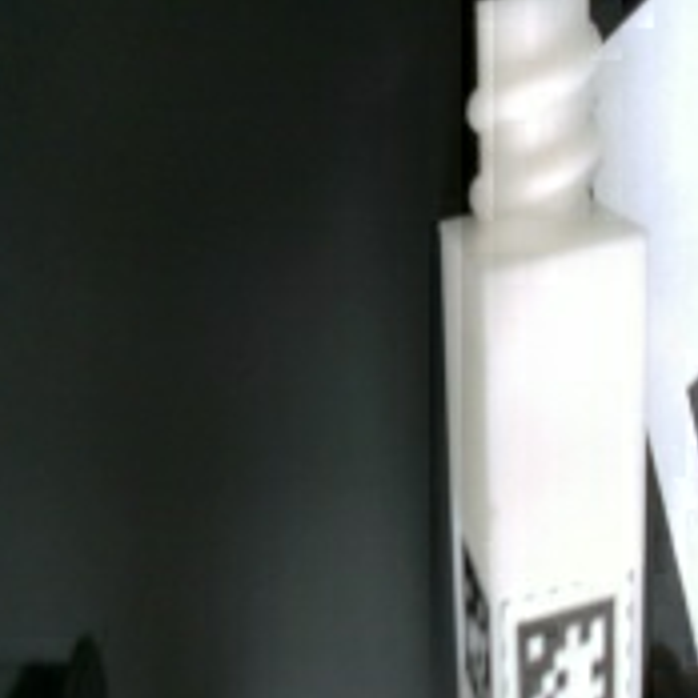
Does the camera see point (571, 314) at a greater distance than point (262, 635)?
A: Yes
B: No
B
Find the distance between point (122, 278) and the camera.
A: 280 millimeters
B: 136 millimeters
B
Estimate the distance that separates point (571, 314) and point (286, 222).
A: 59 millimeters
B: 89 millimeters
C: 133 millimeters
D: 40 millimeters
A
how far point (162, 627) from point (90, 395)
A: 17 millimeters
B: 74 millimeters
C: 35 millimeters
C
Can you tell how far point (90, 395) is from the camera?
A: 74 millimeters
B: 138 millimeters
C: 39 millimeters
B
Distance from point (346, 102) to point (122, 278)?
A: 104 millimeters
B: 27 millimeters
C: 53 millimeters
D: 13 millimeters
C
